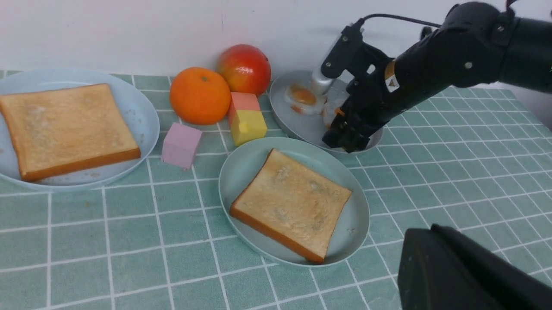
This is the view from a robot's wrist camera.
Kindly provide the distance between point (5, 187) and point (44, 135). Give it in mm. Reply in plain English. Approximately 61 mm.
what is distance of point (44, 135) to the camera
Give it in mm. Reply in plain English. 399 mm or so.
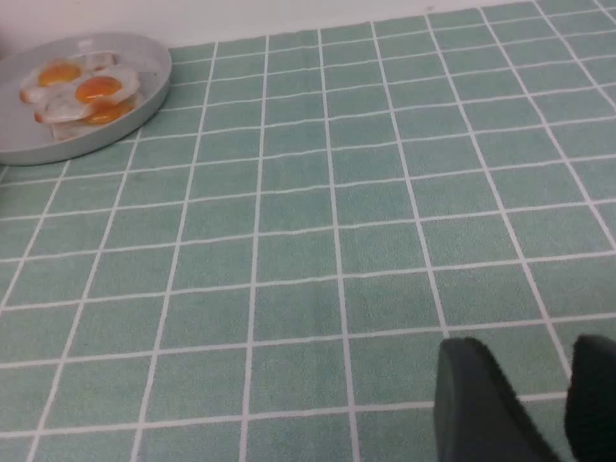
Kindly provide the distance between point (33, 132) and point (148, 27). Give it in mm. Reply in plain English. Approximately 158 mm.
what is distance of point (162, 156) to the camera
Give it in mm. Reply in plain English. 427 mm or so.
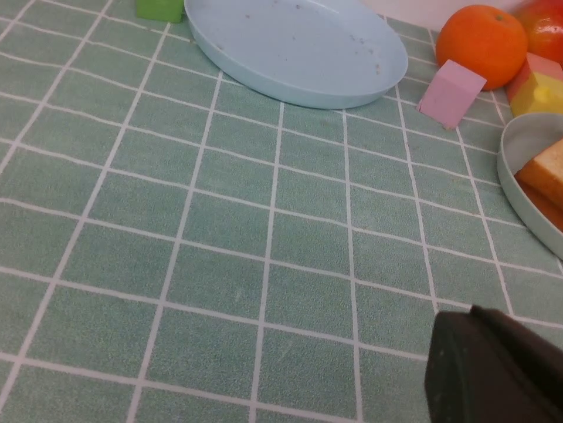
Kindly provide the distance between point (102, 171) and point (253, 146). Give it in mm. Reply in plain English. Approximately 98 mm.
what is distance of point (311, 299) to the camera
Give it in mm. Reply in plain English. 265 mm or so.
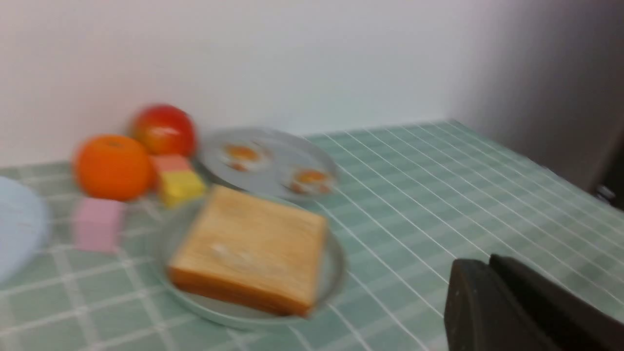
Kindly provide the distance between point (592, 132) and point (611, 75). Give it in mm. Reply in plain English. Approximately 197 mm.
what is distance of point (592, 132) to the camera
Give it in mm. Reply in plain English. 1529 mm or so.
